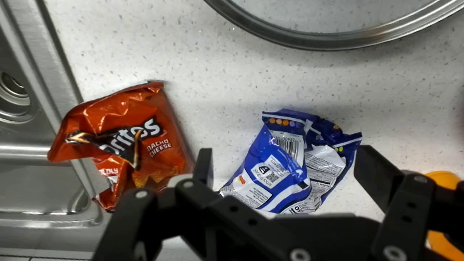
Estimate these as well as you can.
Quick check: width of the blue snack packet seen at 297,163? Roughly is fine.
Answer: 10 cm.
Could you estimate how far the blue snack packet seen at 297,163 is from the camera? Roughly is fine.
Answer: 24 cm.
